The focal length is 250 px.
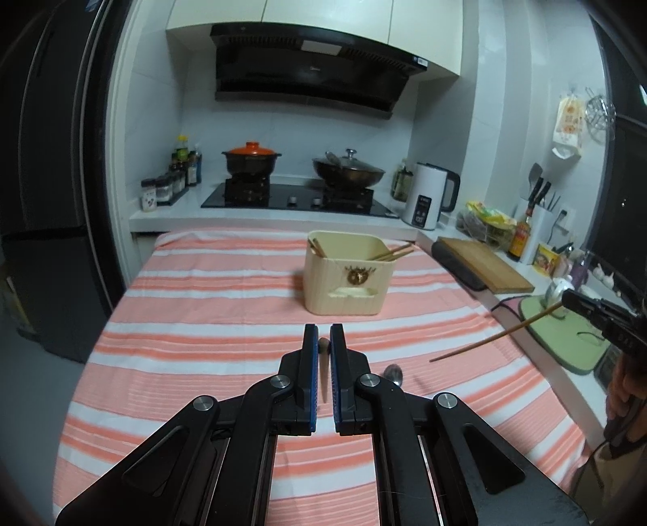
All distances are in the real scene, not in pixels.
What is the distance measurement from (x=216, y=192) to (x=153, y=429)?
0.905m

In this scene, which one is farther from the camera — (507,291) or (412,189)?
(412,189)

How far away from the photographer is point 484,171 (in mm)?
885

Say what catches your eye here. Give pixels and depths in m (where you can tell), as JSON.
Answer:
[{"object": "cream utensil holder", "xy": [348, 283], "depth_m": 0.445}, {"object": "striped cloth", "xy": [202, 324], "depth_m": 0.397}, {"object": "metal spoon", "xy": [394, 374]}]

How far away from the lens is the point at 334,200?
39.62 inches

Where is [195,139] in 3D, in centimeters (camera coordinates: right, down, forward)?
(-63.2, -64.8, 102.9)

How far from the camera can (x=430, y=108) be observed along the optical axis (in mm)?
1017

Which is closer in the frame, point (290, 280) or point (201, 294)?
point (201, 294)

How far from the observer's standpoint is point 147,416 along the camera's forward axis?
0.225m

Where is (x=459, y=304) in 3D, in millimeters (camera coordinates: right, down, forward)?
(345, 90, 550)

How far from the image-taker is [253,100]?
100.2 centimetres

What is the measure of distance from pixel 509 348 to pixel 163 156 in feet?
4.406

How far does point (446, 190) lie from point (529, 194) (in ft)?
1.262

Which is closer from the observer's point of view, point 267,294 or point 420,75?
point 267,294

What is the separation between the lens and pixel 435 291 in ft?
1.950

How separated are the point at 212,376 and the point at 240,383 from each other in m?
0.043

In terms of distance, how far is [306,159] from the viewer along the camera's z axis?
121.5 centimetres

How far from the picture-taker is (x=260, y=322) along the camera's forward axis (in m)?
0.429
